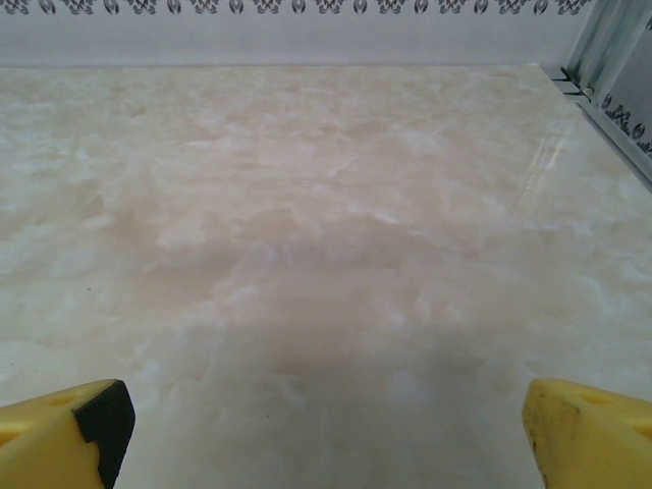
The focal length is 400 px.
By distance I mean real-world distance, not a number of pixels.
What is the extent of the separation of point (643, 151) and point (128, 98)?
0.473m

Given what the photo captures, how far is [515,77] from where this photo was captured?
1.237ft

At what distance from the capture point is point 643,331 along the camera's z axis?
194mm

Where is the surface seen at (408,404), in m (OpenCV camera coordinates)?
(0.035, 0.066, 0.169)

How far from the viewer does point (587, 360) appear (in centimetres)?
18.4

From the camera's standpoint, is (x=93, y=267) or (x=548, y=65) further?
(x=548, y=65)

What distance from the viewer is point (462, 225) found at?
242mm

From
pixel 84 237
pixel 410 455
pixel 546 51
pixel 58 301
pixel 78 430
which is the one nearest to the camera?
pixel 78 430

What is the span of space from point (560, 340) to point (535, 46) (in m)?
0.362

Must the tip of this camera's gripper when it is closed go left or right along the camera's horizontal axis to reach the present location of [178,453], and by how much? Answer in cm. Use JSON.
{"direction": "left", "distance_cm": 5.8}

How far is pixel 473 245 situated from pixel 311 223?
0.314 feet

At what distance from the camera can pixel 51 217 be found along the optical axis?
243 mm

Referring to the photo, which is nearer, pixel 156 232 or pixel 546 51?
pixel 156 232

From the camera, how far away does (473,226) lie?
0.242 m

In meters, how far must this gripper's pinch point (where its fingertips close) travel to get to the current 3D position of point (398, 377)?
0.093

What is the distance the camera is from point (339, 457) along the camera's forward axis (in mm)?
155

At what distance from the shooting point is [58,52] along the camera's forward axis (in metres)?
0.409

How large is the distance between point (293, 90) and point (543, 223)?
0.763 ft

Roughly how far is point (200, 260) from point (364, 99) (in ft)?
0.688

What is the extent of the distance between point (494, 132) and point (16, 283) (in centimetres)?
33.2

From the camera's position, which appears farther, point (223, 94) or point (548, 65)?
point (548, 65)

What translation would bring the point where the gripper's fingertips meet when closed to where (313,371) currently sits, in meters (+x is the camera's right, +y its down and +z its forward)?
(-0.006, 0.019, 0.086)

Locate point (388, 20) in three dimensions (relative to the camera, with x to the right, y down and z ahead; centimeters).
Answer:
(6.3, -22.8, 39.8)

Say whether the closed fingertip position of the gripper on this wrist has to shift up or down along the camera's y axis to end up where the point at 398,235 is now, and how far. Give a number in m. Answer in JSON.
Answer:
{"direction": "up", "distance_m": 0.043}

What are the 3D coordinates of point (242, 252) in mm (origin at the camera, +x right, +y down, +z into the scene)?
(-47, 2, 226)

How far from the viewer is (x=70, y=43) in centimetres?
40.3

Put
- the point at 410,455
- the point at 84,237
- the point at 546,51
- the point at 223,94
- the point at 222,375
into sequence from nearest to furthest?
the point at 410,455, the point at 222,375, the point at 84,237, the point at 223,94, the point at 546,51
